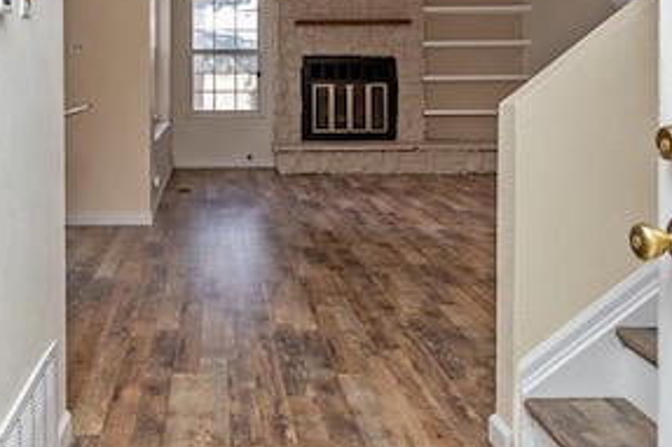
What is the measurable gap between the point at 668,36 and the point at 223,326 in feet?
9.83

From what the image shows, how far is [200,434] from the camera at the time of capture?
2779 mm

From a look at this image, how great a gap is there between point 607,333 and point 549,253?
0.24m

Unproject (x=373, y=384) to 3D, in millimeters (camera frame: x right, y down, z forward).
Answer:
(121, 521, 3234)

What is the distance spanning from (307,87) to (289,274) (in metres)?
5.71

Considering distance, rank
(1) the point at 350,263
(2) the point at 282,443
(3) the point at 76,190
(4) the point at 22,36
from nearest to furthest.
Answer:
(4) the point at 22,36 < (2) the point at 282,443 < (1) the point at 350,263 < (3) the point at 76,190

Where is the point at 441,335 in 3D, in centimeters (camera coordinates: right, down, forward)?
(41, 43, 385)

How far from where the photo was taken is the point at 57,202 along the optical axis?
267cm

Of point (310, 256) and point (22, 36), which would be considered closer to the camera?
point (22, 36)

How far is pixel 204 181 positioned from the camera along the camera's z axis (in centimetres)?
965

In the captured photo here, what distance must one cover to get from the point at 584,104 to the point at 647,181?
0.27 m

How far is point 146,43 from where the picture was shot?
661 centimetres

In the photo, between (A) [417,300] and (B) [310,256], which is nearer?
(A) [417,300]

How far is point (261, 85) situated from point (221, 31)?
740mm

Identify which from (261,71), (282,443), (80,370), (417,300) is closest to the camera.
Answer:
(282,443)

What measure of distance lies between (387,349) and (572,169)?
1366 millimetres

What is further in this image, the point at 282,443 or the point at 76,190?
the point at 76,190

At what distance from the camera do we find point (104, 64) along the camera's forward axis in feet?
21.7

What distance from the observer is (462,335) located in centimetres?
385

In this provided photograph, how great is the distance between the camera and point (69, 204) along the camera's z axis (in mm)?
6597

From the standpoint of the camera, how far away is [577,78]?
246 cm

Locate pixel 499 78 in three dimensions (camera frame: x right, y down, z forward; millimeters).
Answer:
(1837, -1634, 10885)

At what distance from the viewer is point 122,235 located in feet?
20.5
